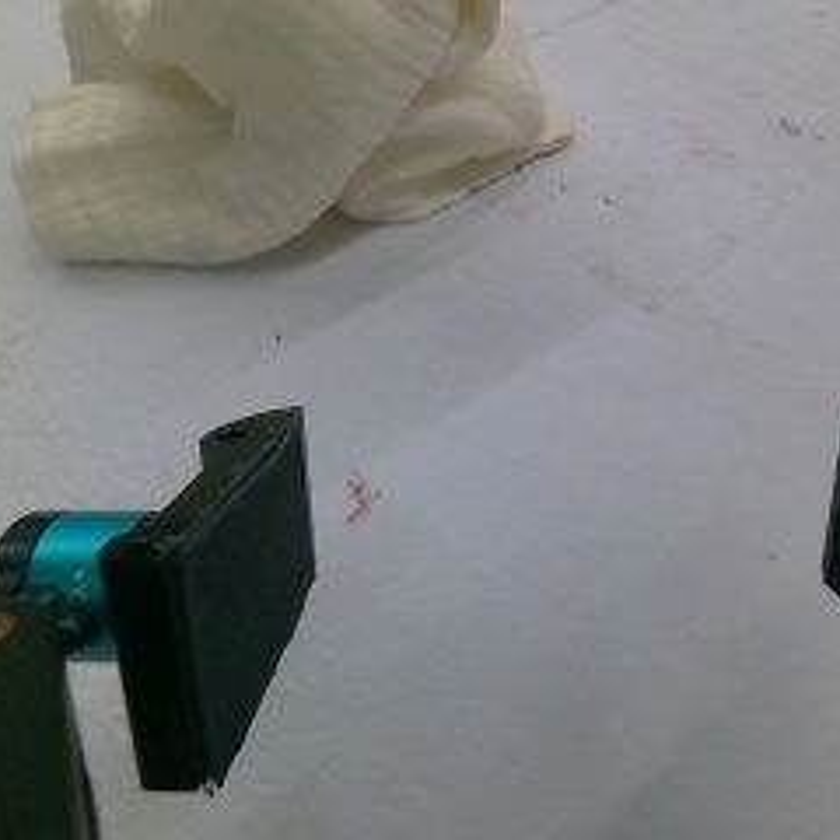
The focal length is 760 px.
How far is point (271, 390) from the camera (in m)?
0.181
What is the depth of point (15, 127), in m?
0.251
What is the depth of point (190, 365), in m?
0.185
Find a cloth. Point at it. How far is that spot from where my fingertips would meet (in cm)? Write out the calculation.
Where the fingertips would meet: pixel (566, 463), depth ~ 11.2 cm
Cloth: pixel (281, 120), depth ~ 18.0 cm
Forward = object depth - fingertip depth = 18.0 - 11.2 = 6.8 cm
Right of the fingertips ~ -6.1 cm
Down from the fingertips ~ -7.7 cm
Distance = sqrt(forward**2 + right**2 + down**2) = sqrt(6.8**2 + (-6.1)**2 + (-7.7)**2) = 11.9 cm
